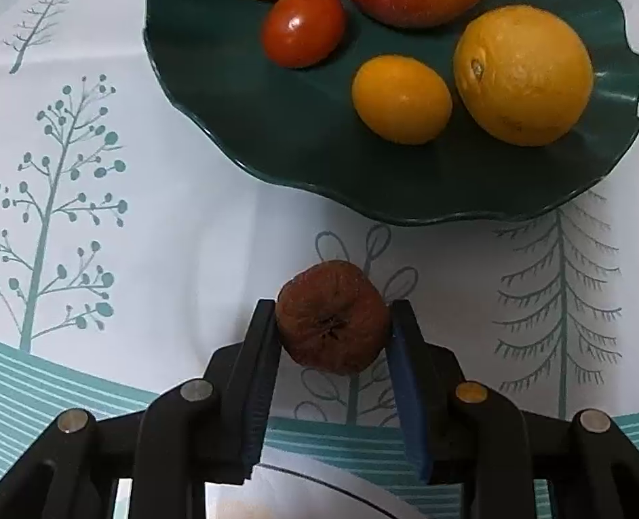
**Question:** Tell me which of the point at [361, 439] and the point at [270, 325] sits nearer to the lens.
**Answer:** the point at [270, 325]

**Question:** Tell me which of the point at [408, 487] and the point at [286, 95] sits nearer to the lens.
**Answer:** the point at [408, 487]

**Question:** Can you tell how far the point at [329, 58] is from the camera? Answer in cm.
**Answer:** 15.9 centimeters

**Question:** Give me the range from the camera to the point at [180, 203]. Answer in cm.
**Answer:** 14.9 centimeters

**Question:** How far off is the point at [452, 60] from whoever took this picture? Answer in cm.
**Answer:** 15.9 centimeters

